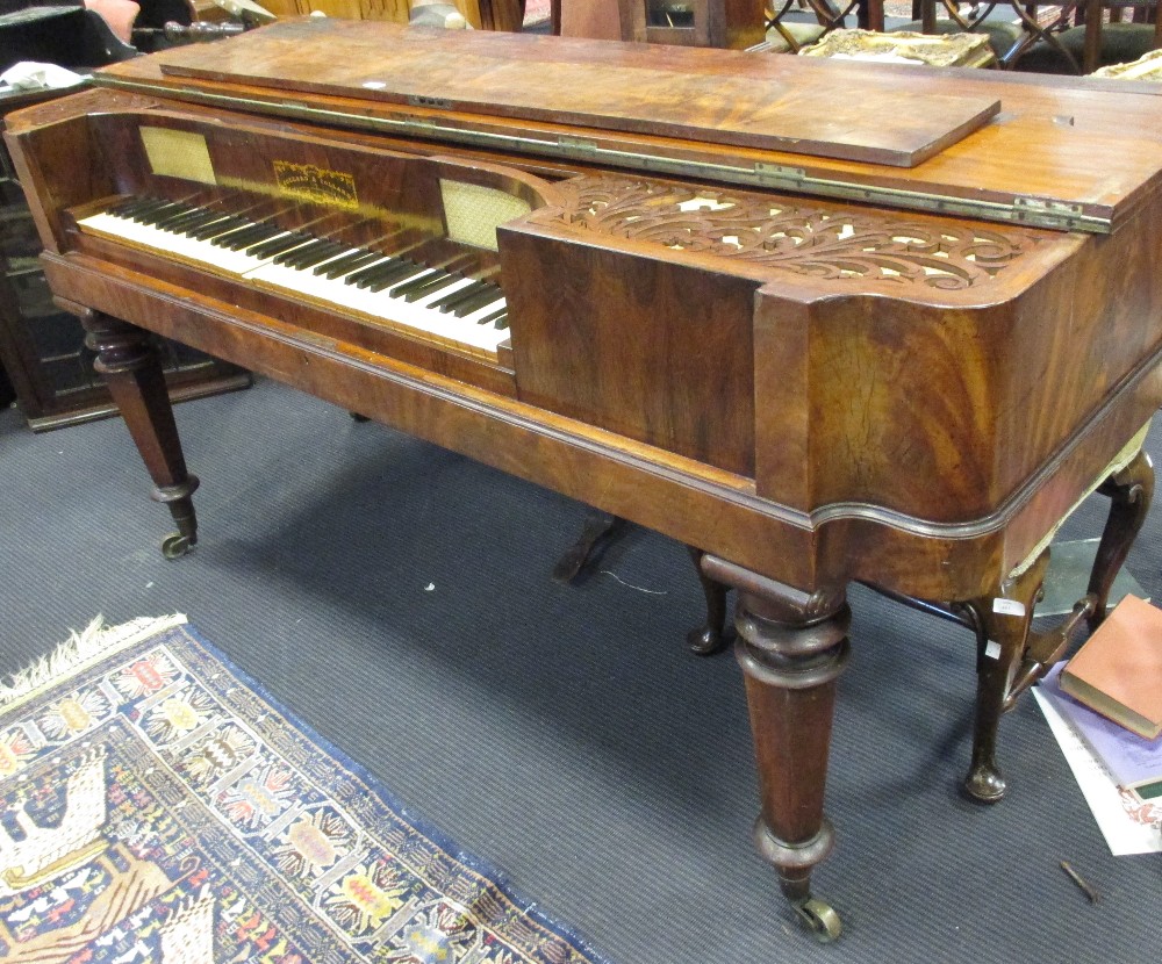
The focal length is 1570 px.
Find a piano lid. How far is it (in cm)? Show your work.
Position in the image: (592, 87)
Edges: (167, 58), (975, 128)
Apparent span = √((975 − 167)² + (128 − 58)²) = 811 px
Real span ≈ 130.9 cm
Distance = focal length × real span / apparent span = 1570 × 130.9 / 811 = 253.4 cm
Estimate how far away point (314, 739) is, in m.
3.037
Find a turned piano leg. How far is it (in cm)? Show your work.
Position in the image: (789, 724)
Edges: (779, 584), (820, 940)
Apparent span = √((820 − 779)² + (940 − 584)²) = 358 px
Real span ≈ 51.5 cm
Distance = focal length × real span / apparent span = 1570 × 51.5 / 358 = 225.9 cm
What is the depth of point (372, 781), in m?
2.927
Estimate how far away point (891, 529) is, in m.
2.010
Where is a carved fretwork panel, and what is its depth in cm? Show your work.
Position in the image: (791, 232)
Edges: (537, 211), (1025, 253)
Apparent span = √((1025 − 537)² + (253 − 211)²) = 490 px
Real span ≈ 64.4 cm
Distance = focal length × real span / apparent span = 1570 × 64.4 / 490 = 206.3 cm
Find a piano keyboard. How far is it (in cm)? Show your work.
Position in the image: (314, 267)
Edges: (77, 222), (506, 319)
Apparent span = √((506 − 77)² + (319 − 222)²) = 440 px
Real span ≈ 75.4 cm
Distance = focal length × real span / apparent span = 1570 × 75.4 / 440 = 269.0 cm
